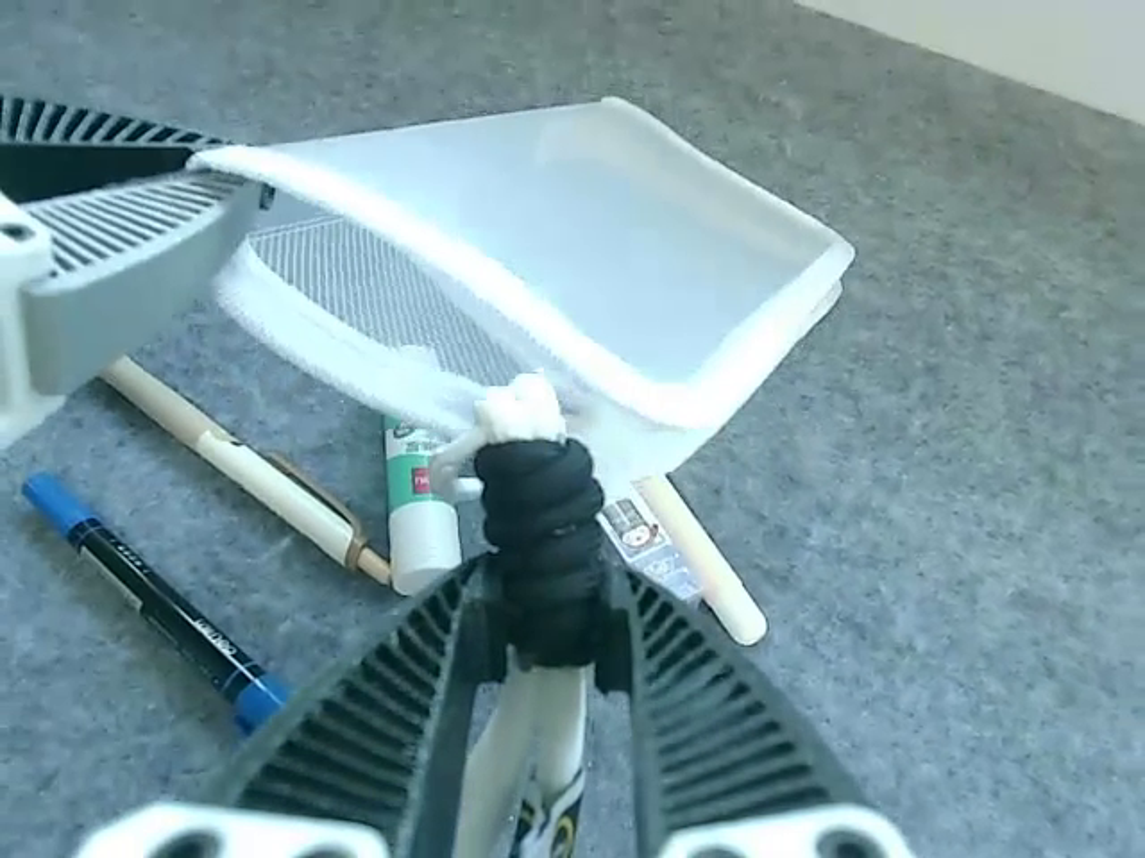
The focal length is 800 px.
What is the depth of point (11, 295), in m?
0.115
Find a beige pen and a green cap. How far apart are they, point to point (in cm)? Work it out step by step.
Beige pen: pixel (235, 469), depth ≈ 24.5 cm
Green cap: pixel (415, 510), depth ≈ 23.1 cm
Offset across the image ≈ 5.8 cm
Depth offset = 24.5 − 23.1 = 1.4 cm
Total distance = √(offset across the image² + depth offset²) = √(5.8² + 1.4²) = 6.0 cm
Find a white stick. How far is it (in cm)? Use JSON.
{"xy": [702, 569], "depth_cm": 23.6}
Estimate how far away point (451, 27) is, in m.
0.417
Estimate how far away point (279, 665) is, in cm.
22.1
